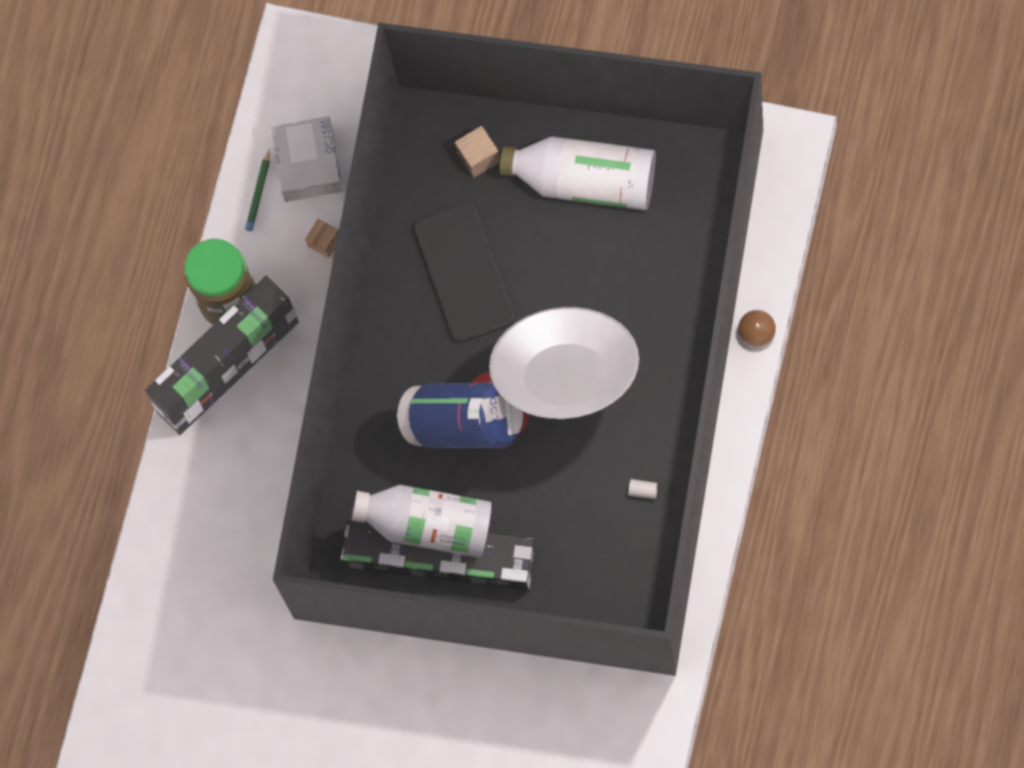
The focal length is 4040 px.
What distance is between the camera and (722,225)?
4.268 m

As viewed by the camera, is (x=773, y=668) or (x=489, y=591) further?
(x=773, y=668)

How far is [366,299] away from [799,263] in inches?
18.03

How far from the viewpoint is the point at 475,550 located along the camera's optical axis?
4.102 m

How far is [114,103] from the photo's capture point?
5.042 m

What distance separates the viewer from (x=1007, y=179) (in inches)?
193.93

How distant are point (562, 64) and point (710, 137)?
20.2cm

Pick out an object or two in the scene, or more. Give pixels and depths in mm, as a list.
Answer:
- box [307,159]: 4291 mm

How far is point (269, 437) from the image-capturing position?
4.241m

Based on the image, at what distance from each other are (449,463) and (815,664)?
2.432 ft

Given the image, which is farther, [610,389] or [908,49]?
[908,49]

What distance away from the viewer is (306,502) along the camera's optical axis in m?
4.121

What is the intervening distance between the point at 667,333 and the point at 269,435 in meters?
0.431

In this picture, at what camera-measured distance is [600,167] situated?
166.50 inches

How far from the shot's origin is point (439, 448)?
166.16 inches

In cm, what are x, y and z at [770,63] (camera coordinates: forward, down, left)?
(499.2, -39.6, -31.9)

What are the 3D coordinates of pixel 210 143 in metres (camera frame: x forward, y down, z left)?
(5.017, -0.298, 0.374)
